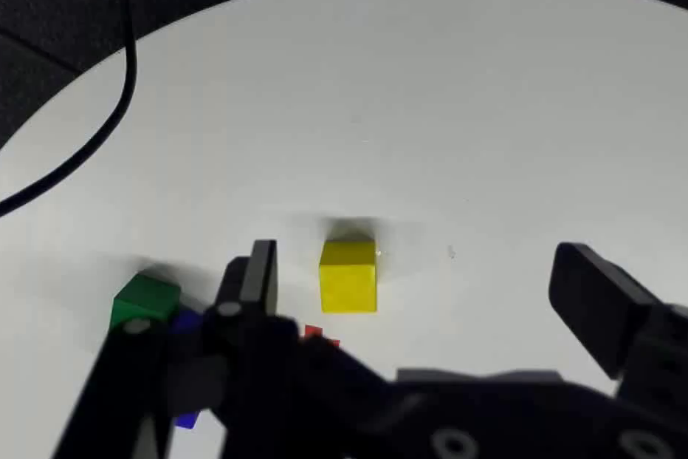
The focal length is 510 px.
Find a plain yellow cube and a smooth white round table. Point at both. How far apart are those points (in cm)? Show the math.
Plain yellow cube: at (348, 289), depth: about 44.6 cm
Smooth white round table: at (461, 116), depth: about 43.6 cm
Gap in the image plane: about 17.9 cm
Depth gap = 44.6 - 43.6 = 1.0 cm
Distance = sqrt(gap in the image plane^2 + depth gap^2) = sqrt(17.9^2 + 1.0^2) = 17.9 cm
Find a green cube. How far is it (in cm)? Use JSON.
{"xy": [147, 298], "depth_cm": 49.4}
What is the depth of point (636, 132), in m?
0.423
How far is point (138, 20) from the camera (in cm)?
115.0
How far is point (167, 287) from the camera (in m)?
0.520
